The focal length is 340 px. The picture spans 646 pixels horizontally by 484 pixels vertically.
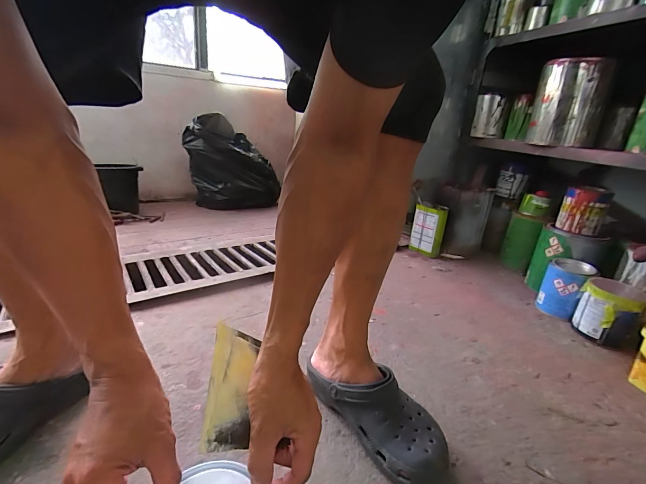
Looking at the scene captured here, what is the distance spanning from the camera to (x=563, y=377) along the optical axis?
668mm

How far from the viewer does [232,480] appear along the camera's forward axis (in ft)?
1.156

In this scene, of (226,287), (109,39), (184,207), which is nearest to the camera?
(109,39)

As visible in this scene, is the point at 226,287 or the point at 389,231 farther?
the point at 226,287

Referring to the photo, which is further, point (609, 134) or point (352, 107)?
point (609, 134)

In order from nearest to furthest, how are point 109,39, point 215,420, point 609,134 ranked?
point 215,420 < point 109,39 < point 609,134

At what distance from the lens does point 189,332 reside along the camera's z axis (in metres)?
0.708

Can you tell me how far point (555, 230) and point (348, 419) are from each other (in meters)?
0.884

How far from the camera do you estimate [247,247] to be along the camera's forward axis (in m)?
1.198

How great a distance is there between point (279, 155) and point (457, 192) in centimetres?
150.4

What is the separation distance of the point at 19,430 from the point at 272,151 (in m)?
2.126

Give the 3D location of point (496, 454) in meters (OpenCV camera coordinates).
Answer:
(0.257, 0.316, 0.499)

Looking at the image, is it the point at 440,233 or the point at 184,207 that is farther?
the point at 184,207

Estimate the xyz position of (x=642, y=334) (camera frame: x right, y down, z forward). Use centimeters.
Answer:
(63.3, 18.3, 66.6)

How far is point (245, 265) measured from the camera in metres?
1.022

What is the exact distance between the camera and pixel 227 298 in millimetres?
858

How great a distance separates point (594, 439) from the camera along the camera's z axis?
1.768 ft

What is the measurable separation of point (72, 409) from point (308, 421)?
41.1cm

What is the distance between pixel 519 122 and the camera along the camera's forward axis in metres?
1.149

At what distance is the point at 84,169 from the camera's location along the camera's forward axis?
29.0 centimetres

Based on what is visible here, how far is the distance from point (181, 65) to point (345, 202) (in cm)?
207.8

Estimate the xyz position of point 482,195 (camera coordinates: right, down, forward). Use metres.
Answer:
(0.576, -0.168, 1.215)

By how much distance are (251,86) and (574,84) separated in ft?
6.059
